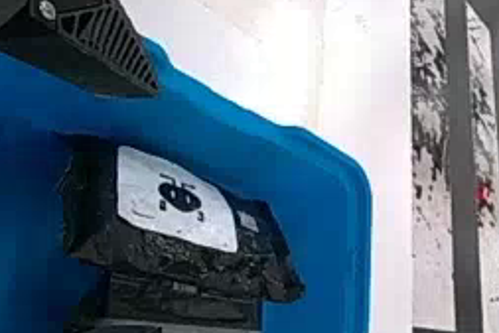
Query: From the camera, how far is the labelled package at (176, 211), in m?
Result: Roughly 0.226 metres
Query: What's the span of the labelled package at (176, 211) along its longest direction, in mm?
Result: Roughly 129 millimetres
